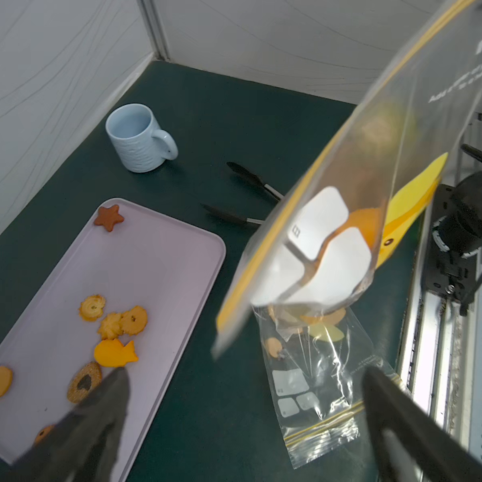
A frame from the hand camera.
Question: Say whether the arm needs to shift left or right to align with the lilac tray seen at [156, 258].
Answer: Left.

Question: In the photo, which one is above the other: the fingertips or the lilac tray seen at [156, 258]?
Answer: In the photo, the lilac tray seen at [156, 258] is above the fingertips.

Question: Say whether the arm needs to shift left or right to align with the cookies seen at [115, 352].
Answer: Left.

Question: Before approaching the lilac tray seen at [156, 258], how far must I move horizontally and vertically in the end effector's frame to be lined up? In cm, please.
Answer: Go 15.4 centimetres to the left and 16.1 centimetres down.

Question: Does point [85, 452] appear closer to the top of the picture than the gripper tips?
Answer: No.

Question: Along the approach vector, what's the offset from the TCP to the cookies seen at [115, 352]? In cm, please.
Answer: The cookies seen at [115, 352] is 21.6 centimetres ahead.

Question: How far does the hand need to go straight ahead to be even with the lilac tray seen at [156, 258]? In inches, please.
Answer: 13.3 inches more.

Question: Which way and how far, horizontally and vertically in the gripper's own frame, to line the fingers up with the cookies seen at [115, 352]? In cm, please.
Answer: To line the gripper up with the cookies seen at [115, 352] in its own frame, it should move 19.0 centimetres to the left and 23.7 centimetres down.

